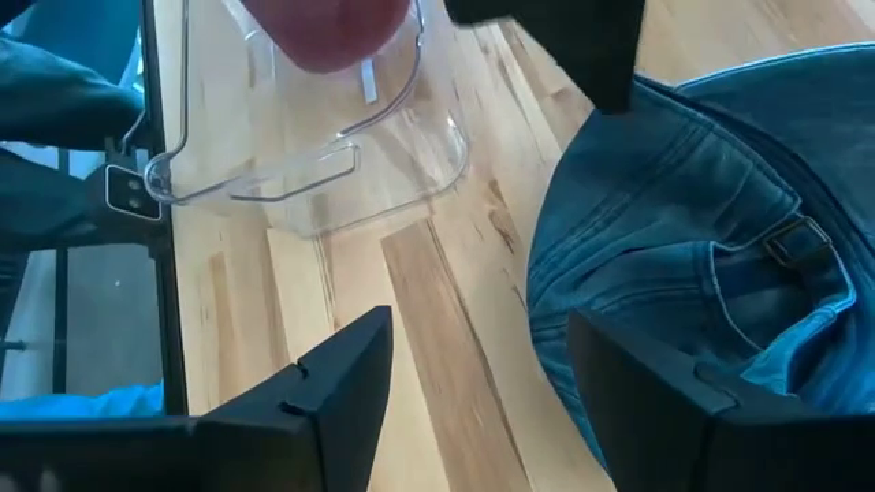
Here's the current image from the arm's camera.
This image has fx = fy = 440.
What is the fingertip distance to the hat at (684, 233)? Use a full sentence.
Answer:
The gap from the gripper tips to the hat at (684, 233) is around 6.1 in.
